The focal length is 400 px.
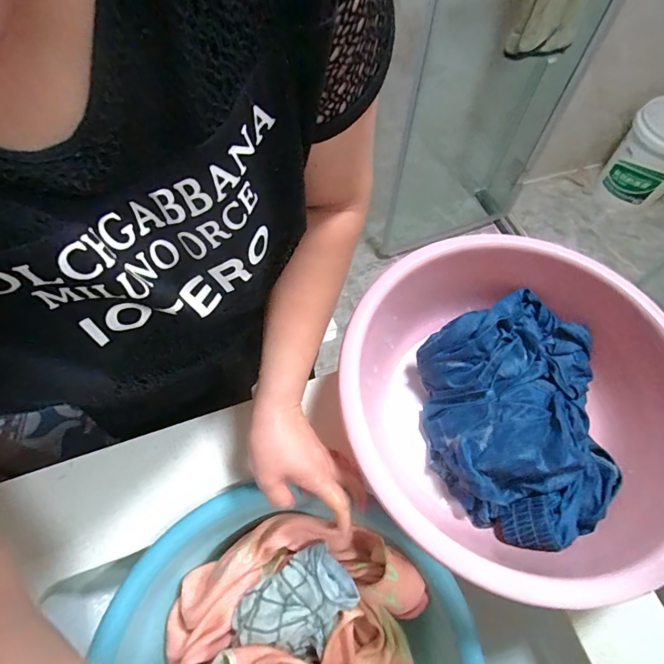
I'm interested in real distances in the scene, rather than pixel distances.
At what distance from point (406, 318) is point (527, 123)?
123.5cm

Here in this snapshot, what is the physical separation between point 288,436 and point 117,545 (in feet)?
0.793

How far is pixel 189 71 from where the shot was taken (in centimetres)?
18.7

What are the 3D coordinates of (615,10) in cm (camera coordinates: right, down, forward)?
(73.6, -83.2, 104.0)

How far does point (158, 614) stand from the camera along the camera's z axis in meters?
0.443

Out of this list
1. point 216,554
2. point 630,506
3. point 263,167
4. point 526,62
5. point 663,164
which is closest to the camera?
point 263,167

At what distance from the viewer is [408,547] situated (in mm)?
430

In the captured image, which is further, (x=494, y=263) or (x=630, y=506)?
(x=494, y=263)

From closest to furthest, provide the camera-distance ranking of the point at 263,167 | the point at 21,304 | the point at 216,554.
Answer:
the point at 21,304 → the point at 263,167 → the point at 216,554

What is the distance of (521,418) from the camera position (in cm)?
42.9

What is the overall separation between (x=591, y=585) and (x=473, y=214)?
1.536 m

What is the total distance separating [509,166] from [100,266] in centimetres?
159.3

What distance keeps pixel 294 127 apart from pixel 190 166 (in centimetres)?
7.0

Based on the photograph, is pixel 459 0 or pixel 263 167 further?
pixel 459 0

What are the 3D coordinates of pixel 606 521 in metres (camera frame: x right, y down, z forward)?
(0.287, 0.198, 0.408)

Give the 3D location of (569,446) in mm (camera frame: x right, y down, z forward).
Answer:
(250, 120, 413)

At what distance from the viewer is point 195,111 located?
0.197 metres

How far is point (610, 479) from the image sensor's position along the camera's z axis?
0.416 m

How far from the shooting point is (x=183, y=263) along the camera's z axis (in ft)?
0.854

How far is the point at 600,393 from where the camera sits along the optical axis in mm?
493

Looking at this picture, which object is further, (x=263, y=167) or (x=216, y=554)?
(x=216, y=554)

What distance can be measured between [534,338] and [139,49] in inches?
18.05

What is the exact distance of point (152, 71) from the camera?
0.186 m
